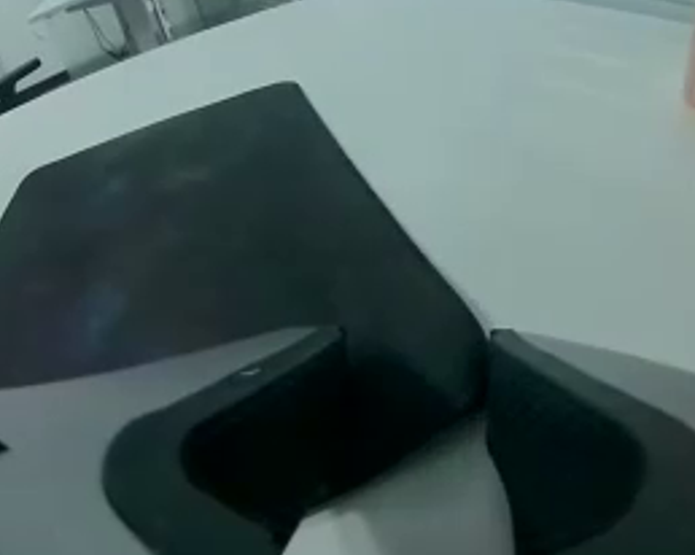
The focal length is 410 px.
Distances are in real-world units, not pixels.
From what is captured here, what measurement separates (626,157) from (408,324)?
0.445 ft

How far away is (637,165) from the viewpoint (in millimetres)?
160

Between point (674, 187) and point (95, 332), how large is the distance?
0.261 metres

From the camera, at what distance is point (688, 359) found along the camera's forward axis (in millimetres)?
109

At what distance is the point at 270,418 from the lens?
89 millimetres

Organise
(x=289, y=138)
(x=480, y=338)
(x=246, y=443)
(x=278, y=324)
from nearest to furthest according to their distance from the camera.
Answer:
1. (x=246, y=443)
2. (x=480, y=338)
3. (x=278, y=324)
4. (x=289, y=138)

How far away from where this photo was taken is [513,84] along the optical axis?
0.229m

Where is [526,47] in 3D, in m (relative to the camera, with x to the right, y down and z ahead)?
(0.139, -0.174, 0.260)

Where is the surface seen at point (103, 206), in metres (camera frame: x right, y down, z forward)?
(-0.146, -0.034, 0.233)

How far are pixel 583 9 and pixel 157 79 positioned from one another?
0.443m

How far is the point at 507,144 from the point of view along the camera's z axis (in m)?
0.192

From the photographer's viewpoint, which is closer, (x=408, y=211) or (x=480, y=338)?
(x=480, y=338)

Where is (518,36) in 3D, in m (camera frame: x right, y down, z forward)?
(0.142, -0.196, 0.278)

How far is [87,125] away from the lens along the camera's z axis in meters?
0.324

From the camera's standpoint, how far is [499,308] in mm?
140

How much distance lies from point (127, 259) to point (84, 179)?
4.20 inches

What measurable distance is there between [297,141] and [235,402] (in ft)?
0.592

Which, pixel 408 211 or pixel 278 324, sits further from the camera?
pixel 408 211

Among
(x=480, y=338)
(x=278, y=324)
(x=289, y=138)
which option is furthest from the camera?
(x=289, y=138)

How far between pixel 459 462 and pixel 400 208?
10.5 centimetres

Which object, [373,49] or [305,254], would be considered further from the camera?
[373,49]

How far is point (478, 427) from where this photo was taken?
0.120 meters

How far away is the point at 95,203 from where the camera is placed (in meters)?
0.236
